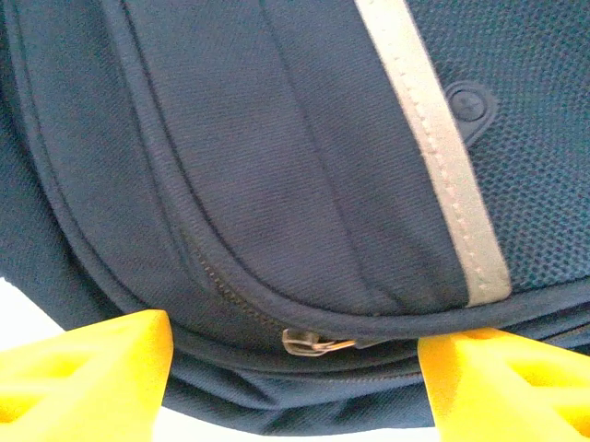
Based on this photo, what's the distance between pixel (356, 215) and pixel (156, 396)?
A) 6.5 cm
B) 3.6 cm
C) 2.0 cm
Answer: A
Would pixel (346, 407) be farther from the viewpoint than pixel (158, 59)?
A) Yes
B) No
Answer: A
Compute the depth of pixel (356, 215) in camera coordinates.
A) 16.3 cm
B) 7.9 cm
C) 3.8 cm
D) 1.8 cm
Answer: B
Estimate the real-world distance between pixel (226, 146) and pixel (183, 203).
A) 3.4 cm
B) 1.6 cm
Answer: B
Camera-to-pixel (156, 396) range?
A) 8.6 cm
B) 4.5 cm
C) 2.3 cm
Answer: A
